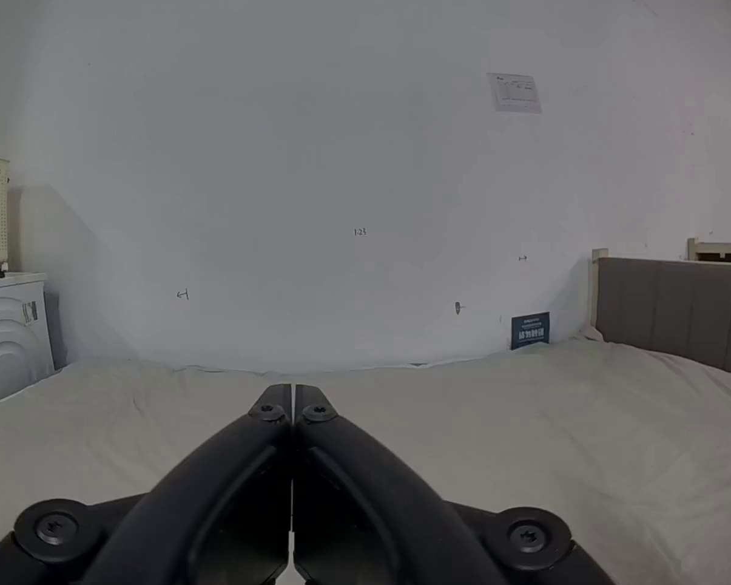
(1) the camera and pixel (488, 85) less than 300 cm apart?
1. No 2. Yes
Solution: 2.
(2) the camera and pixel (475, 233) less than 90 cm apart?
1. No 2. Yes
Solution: 1.
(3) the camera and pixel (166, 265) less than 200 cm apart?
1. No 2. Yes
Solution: 2.
